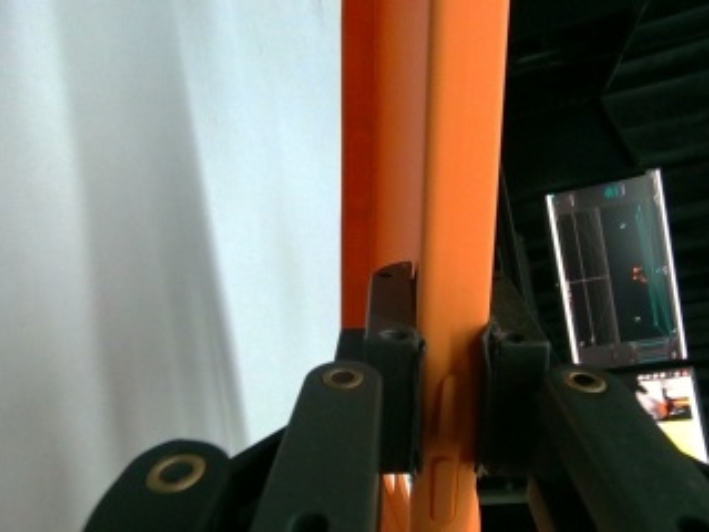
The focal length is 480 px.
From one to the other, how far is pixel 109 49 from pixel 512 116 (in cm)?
159.9

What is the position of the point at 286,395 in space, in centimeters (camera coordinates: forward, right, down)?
(23.7, -3.2, 6.3)

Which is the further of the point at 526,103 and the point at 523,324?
the point at 526,103

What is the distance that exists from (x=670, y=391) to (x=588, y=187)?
66.4cm

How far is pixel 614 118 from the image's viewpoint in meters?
1.585

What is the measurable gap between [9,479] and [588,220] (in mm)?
1498

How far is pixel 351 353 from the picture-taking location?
76 mm

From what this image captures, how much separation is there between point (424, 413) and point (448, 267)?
23 millimetres

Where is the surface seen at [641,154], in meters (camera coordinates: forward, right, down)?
(1.572, 0.981, -0.382)

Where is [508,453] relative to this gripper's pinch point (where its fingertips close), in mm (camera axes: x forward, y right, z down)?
(-41, 6, 22)

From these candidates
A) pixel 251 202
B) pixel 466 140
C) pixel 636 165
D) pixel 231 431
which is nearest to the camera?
pixel 466 140

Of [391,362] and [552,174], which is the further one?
[552,174]

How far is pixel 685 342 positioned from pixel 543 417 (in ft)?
5.295

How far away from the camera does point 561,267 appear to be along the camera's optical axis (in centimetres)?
143.0

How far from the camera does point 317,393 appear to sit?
6.3cm

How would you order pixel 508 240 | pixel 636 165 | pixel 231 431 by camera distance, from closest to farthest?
1. pixel 231 431
2. pixel 508 240
3. pixel 636 165

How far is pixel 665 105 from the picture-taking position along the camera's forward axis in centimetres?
152.8

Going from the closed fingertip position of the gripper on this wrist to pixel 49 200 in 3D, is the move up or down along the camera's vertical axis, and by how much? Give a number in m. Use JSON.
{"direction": "up", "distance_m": 0.025}

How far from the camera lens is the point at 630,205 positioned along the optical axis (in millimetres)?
1343

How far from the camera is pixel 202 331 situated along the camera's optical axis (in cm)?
18.9

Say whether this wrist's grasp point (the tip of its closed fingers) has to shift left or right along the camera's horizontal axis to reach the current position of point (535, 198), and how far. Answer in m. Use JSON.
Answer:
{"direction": "right", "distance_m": 0.528}

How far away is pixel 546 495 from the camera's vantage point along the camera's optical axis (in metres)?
0.065

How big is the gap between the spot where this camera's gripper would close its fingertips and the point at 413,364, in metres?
0.044

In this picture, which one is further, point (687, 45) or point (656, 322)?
point (687, 45)

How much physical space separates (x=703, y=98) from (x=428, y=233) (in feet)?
6.210

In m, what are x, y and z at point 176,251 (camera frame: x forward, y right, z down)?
(0.184, -0.066, -0.005)

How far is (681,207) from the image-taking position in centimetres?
154.8
